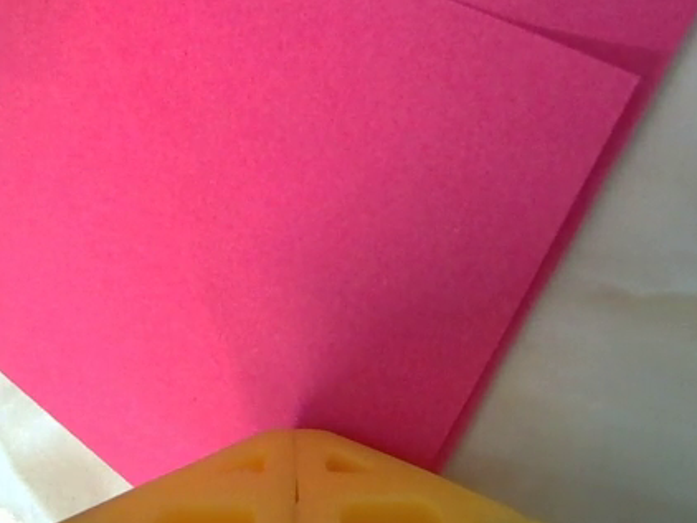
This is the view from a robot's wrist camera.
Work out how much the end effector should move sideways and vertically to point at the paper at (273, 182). 0.4cm to the left and 4.0cm up.
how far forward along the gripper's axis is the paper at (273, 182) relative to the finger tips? About 1.0cm.
